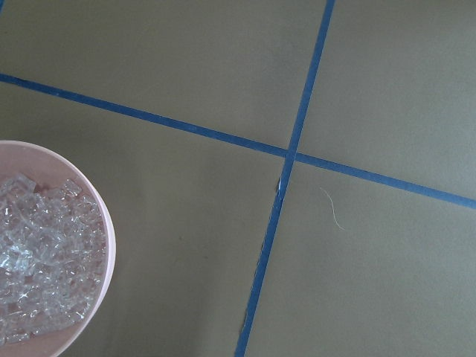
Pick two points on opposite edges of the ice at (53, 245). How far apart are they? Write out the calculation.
Real size ≈ 13.9 cm
Edges: (53, 188), (53, 331)
Size in the image = 331 - 188 = 143 px
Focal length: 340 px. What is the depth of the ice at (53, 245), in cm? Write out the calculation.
Depth = focal length * real size / size in the image = 340 * 13.9 / 143 = 33.0 cm
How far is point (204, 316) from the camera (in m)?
0.370
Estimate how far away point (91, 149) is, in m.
0.400
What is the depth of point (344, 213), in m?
0.392
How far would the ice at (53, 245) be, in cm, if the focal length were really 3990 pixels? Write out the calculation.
Depth = focal length * real size / size in the image = 3990 * 13.9 / 143 = 387.8 cm
